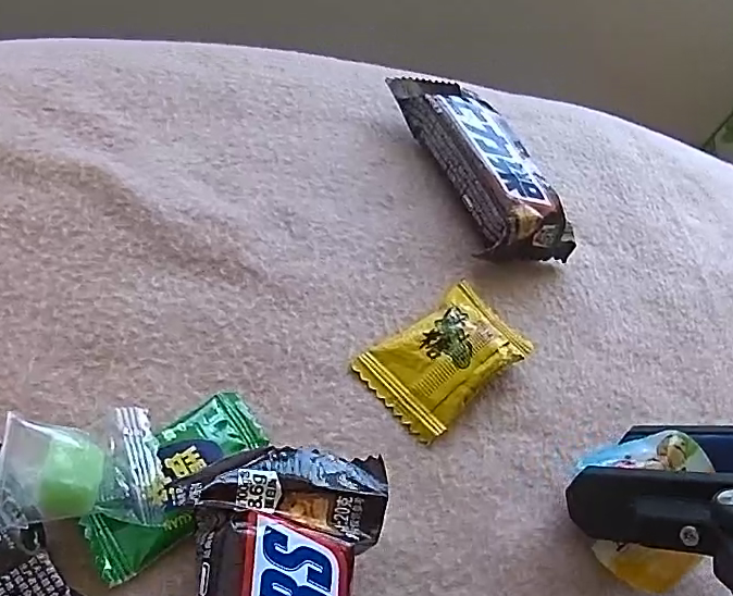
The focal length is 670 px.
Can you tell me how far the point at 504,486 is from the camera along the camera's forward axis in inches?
6.45

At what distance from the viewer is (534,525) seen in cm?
16.1

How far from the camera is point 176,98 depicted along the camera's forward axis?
0.21m

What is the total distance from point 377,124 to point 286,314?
0.309 ft

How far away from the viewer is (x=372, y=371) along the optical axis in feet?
0.55

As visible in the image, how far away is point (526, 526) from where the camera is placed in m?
0.16

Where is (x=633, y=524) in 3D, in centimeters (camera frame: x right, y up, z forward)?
(6.5, -5.0, 14.3)

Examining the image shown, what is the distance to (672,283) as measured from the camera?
0.25 meters

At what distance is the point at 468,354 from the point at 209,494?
8.0cm

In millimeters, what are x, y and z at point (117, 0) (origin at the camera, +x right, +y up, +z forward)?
(-226, 307, 585)

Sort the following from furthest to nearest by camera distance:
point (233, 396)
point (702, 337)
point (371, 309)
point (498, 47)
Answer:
point (498, 47) > point (702, 337) > point (371, 309) > point (233, 396)

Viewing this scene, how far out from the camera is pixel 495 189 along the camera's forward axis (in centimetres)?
20.4

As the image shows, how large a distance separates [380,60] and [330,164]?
57.8cm

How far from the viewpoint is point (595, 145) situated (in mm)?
282

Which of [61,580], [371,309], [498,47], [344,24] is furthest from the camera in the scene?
[498,47]

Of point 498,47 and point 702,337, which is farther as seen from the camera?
point 498,47

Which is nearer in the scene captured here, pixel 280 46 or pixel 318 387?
pixel 318 387

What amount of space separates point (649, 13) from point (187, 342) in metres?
0.81

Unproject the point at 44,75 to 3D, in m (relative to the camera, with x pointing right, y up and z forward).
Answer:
(-0.100, 0.078, 0.193)

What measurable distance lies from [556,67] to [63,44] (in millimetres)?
713

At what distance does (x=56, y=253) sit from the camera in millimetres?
156

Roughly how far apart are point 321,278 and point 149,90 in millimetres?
88
